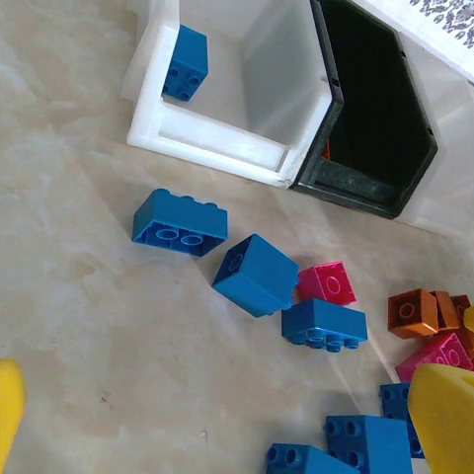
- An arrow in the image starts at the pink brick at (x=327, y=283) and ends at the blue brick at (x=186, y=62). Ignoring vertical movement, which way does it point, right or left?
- left
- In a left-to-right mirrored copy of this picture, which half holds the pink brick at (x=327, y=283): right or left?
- left
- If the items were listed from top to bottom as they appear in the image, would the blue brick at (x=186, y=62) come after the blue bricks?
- no
